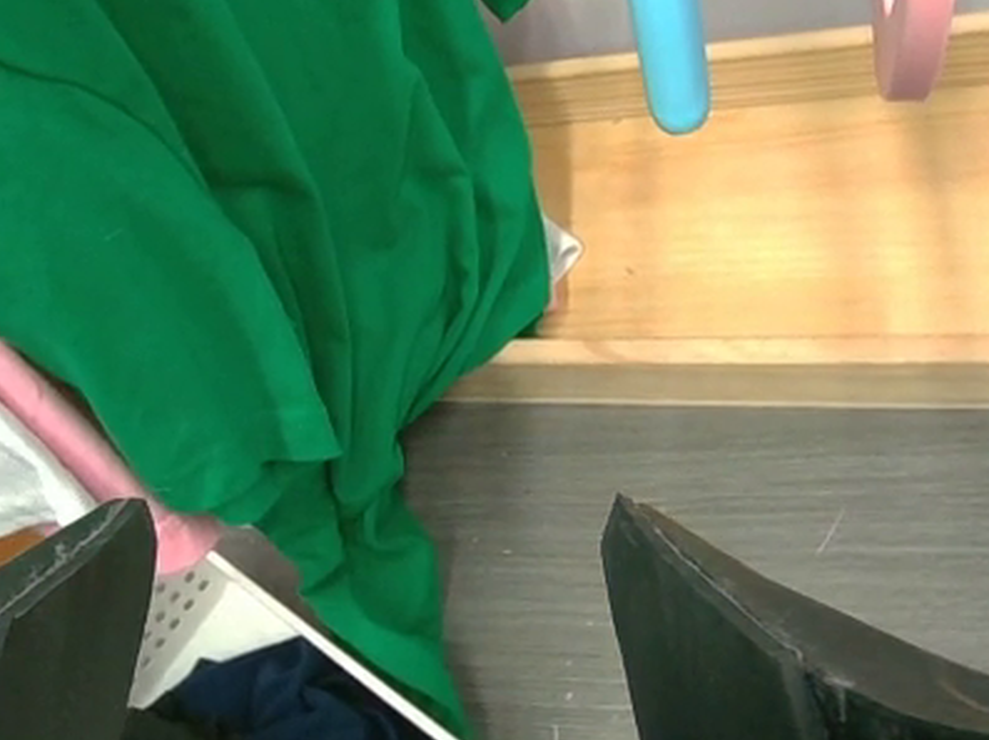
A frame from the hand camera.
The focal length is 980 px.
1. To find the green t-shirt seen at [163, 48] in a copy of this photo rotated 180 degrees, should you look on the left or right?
right
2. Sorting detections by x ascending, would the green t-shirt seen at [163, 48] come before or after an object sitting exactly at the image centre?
before
